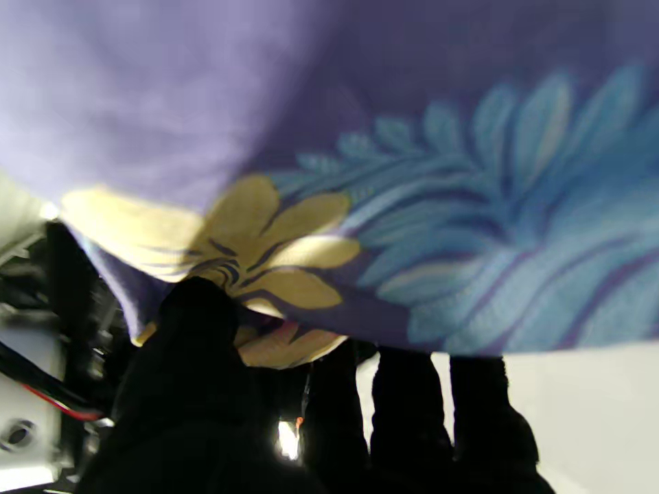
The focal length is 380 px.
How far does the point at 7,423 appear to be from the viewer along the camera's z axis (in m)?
0.133

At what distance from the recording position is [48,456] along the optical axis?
0.141 meters

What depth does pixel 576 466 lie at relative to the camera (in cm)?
41.7

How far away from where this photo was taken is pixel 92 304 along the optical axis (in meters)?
0.157

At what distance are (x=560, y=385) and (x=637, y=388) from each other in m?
0.084

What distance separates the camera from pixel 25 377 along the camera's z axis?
13.2 cm

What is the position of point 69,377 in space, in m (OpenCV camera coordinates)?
(-0.104, 0.052, 0.147)

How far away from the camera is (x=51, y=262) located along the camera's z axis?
0.495 ft

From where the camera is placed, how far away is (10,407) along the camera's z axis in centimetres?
13.3

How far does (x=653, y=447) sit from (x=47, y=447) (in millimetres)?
522

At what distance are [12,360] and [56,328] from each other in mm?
19

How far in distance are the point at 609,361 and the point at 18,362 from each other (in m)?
0.568

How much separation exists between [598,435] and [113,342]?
1.666 feet

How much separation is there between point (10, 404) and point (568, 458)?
52.9 cm

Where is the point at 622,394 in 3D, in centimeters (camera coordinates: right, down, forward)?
(33.9, 17.1, 42.3)

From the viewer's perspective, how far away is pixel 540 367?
1.693 ft

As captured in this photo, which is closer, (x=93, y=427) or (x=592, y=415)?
(x=93, y=427)

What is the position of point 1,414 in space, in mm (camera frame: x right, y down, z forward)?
(-118, 60, 131)

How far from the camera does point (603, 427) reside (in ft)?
1.376
